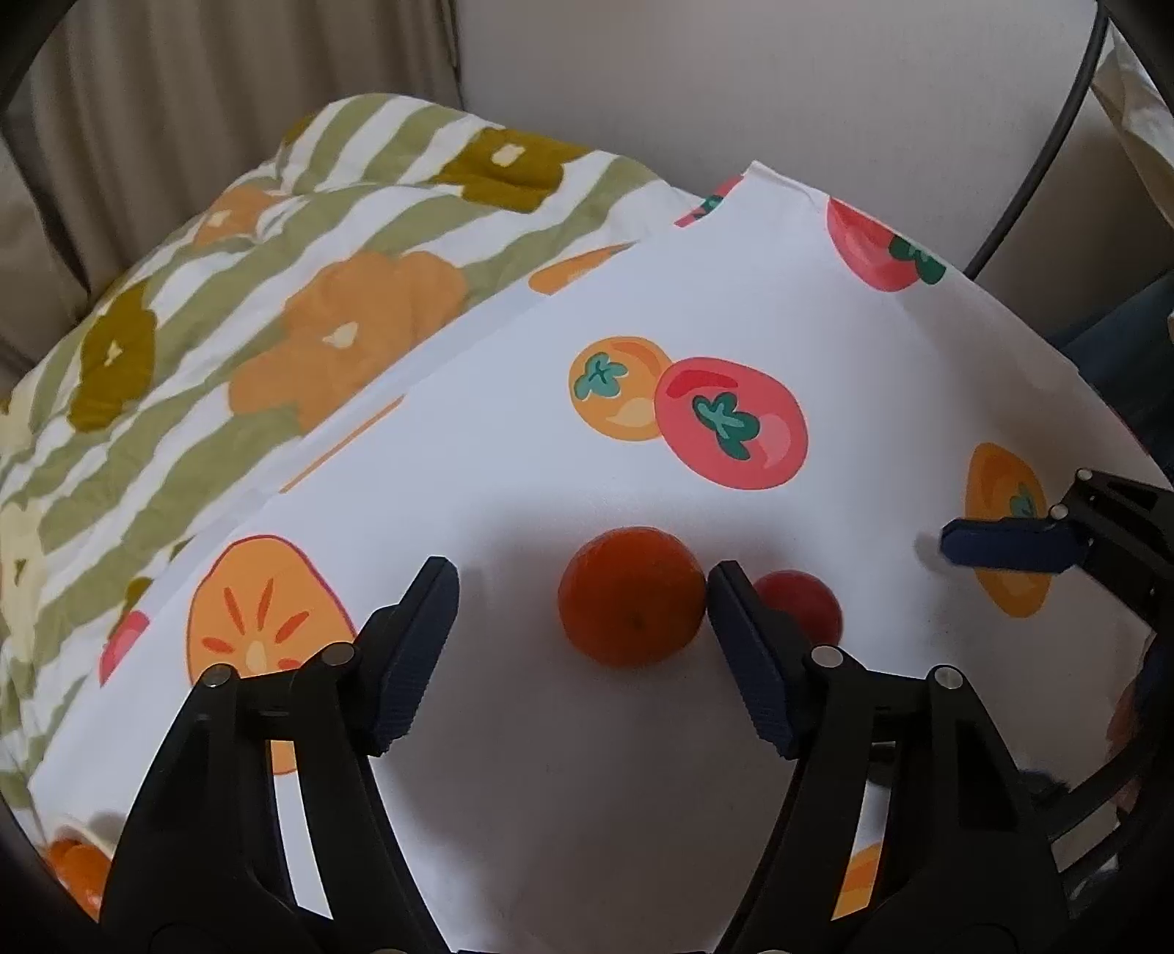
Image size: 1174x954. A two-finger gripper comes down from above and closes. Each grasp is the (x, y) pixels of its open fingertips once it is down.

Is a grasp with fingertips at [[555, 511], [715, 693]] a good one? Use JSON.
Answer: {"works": true}

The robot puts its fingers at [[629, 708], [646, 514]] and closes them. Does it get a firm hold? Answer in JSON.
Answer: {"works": true}

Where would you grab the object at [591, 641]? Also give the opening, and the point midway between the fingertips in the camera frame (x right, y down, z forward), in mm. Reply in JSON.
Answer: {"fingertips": [[544, 549], [713, 662]], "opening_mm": 61, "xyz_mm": [13, 45, 125]}

